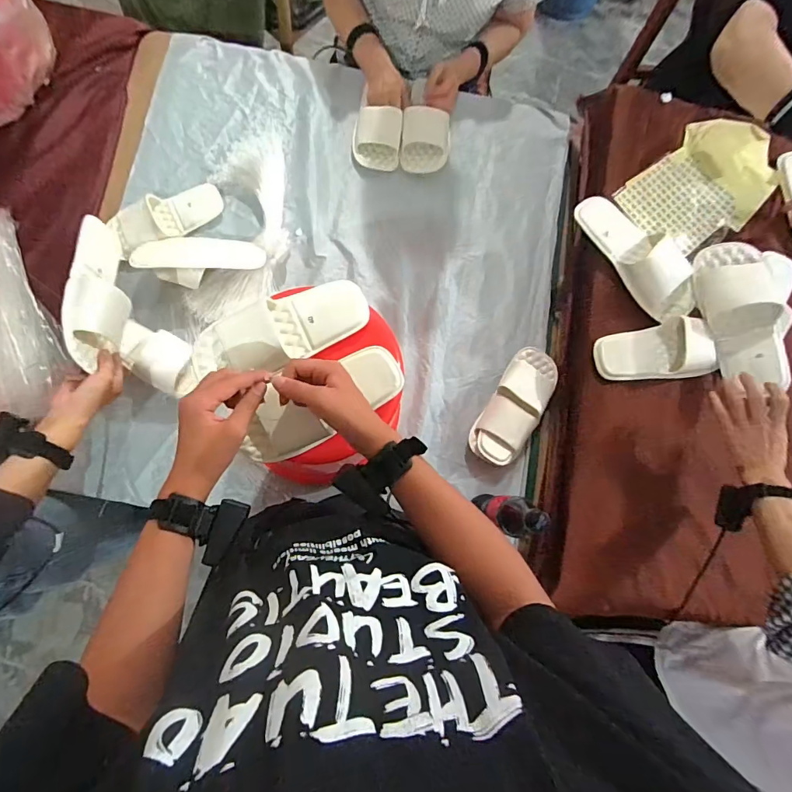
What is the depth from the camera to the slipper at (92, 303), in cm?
64.8
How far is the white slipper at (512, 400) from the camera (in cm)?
83.7
